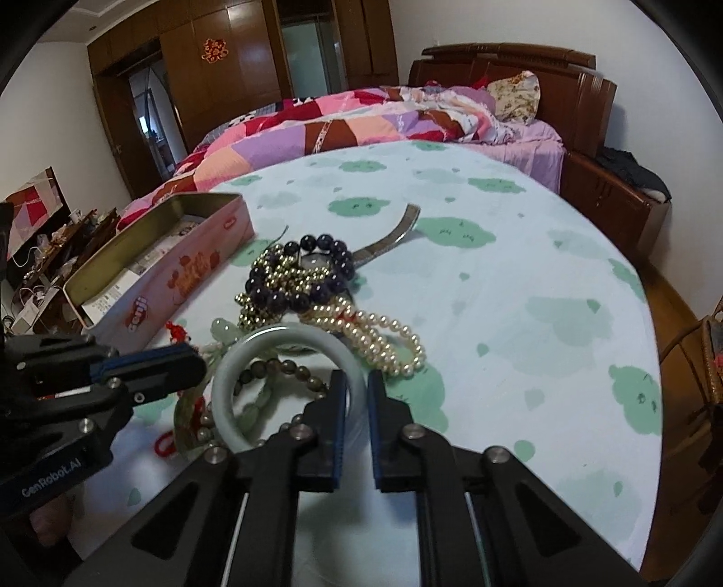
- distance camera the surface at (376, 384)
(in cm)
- I'd estimate 10.7 centimeters.
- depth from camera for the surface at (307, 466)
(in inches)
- The depth is 2.7 inches.
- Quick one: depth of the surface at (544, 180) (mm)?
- The camera is 959 millimeters from the surface at (544, 180).
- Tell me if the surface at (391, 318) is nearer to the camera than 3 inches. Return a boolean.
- false
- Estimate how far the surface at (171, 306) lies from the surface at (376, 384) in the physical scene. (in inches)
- Straight line: 7.5 inches.
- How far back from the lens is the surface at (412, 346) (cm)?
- About 14.7 centimeters.
